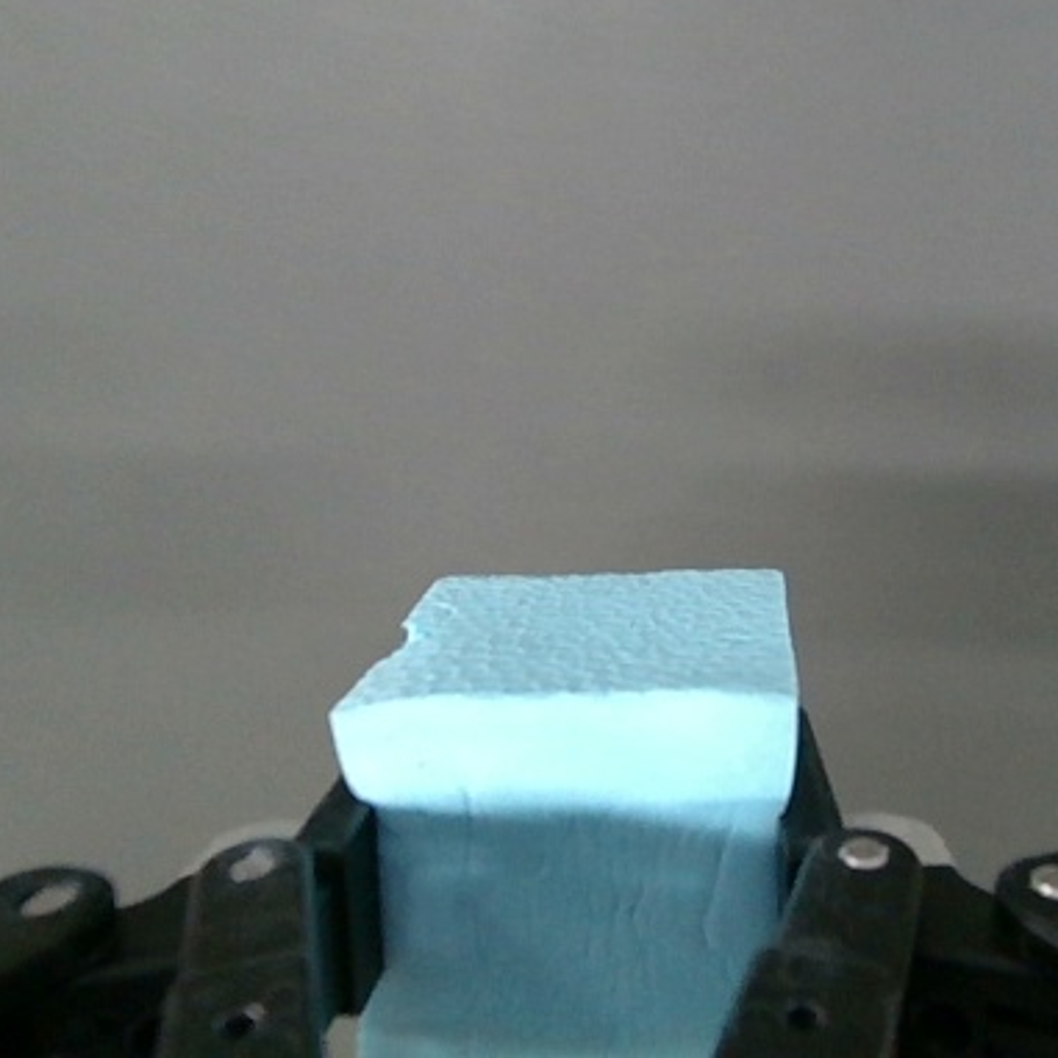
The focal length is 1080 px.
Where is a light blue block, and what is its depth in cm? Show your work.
Location: (573, 751)
Edge pixels: (381, 815), (778, 815)
Span in pixels = 778 − 381 = 397 px
Real span ≈ 4.7 cm
Distance = focal length × real span ÷ span in pixels = 1080 × 4.7 ÷ 397 = 12.8 cm
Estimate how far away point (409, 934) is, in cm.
12.8
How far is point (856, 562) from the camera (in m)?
0.450
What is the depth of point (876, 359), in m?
0.427
